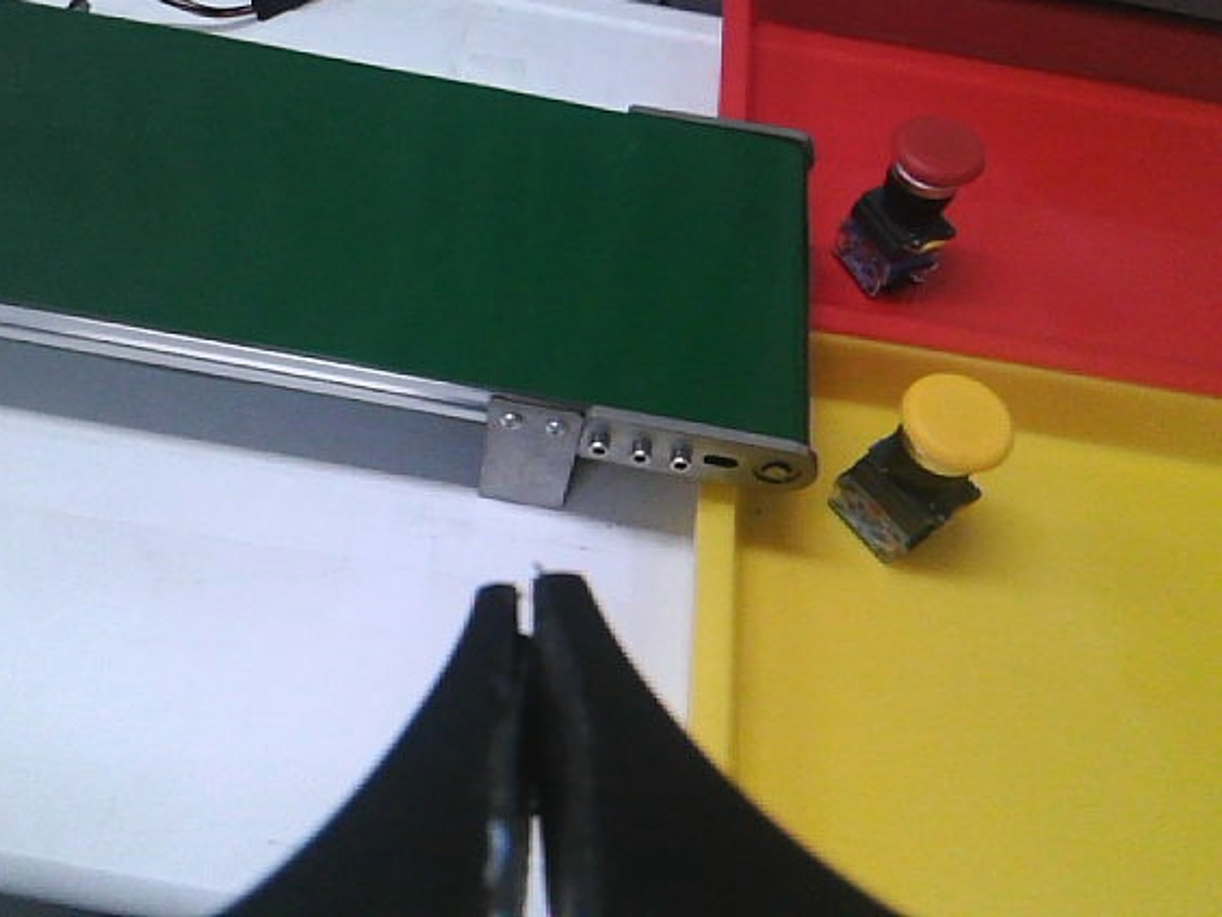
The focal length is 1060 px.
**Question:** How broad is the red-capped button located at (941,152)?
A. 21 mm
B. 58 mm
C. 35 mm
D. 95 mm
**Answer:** C

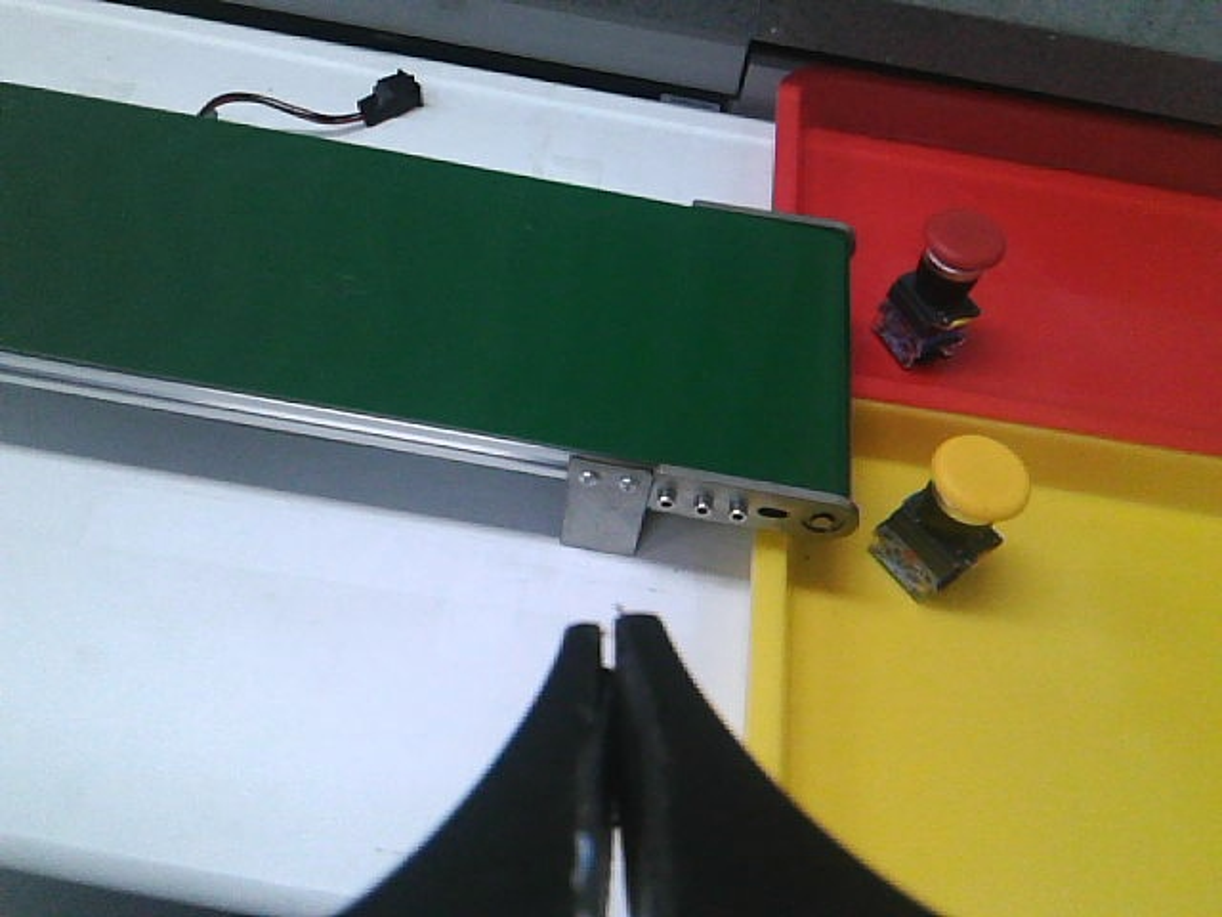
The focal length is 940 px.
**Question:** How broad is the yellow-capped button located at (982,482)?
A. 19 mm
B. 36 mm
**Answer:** B

